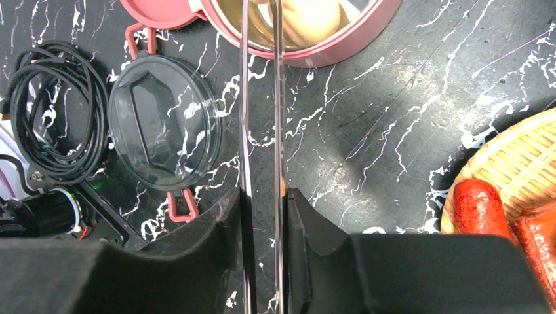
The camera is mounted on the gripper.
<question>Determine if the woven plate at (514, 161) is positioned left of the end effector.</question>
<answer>No</answer>
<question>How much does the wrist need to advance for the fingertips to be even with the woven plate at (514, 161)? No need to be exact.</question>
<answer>Close to 4 cm.</answer>
